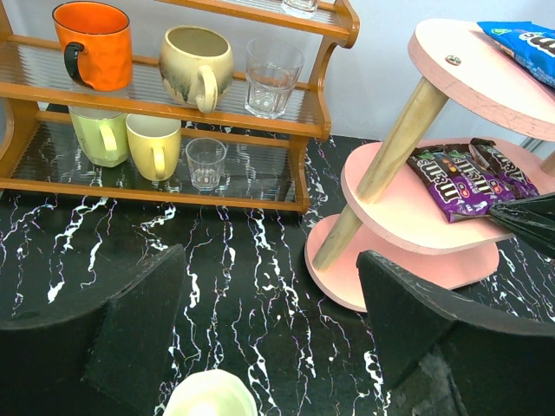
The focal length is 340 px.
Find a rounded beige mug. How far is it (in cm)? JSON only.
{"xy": [195, 64], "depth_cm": 42.1}
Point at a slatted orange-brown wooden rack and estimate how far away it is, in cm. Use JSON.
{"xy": [264, 166], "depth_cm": 67.6}
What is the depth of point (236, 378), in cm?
31.3
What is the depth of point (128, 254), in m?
0.489
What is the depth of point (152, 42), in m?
0.590
